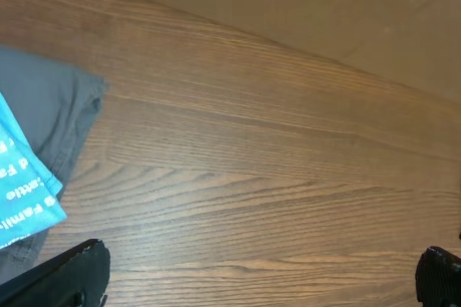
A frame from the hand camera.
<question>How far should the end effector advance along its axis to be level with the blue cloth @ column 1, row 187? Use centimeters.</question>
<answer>About 15.4 centimetres</answer>
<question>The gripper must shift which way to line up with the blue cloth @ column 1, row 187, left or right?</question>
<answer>Left</answer>
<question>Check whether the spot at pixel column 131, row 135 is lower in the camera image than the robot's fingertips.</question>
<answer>No</answer>
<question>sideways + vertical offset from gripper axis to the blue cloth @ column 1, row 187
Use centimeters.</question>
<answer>22.0 centimetres left / 8.0 centimetres down</answer>
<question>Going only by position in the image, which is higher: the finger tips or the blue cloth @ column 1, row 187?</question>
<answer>The blue cloth @ column 1, row 187</answer>
